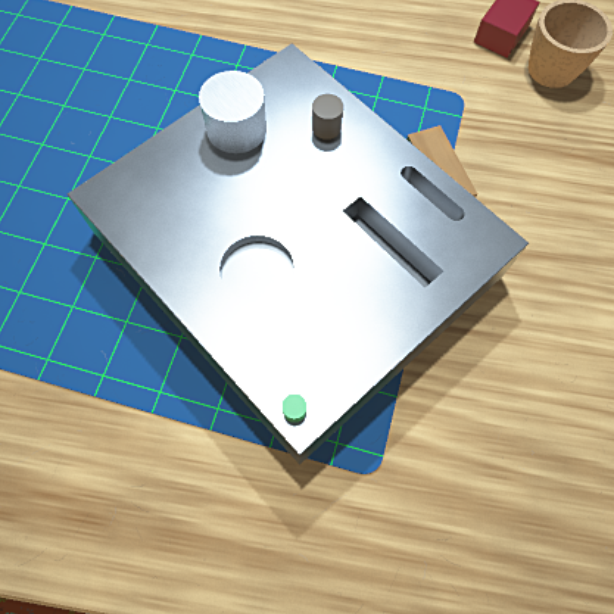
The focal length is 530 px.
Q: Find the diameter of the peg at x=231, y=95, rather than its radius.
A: 38 mm
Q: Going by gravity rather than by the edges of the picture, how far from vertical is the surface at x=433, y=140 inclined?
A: 90 degrees
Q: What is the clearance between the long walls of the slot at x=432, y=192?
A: 11 mm
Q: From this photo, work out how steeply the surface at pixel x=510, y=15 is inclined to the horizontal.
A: 0 degrees
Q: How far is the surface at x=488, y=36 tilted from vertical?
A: 0 degrees
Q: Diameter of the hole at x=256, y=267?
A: 43 mm
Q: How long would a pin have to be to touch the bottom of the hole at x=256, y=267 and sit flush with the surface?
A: 7 mm
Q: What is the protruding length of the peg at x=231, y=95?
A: 27 mm
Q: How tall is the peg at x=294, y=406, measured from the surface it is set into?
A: 10 mm
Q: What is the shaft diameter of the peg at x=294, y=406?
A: 13 mm
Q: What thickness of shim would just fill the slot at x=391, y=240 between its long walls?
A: 16 mm
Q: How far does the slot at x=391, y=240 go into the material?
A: 20 mm
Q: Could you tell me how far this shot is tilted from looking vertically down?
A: 23 degrees
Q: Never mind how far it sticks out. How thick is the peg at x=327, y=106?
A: 19 mm
